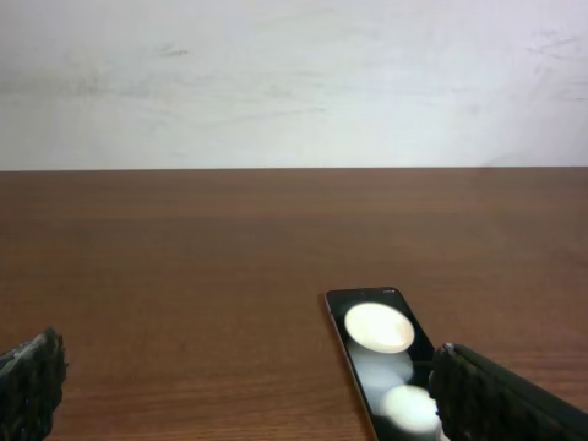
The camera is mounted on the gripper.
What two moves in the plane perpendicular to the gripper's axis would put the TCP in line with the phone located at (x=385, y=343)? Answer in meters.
Right: 0.101 m and down: 0.151 m.
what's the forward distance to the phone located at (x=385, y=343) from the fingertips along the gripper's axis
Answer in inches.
6.6 in.
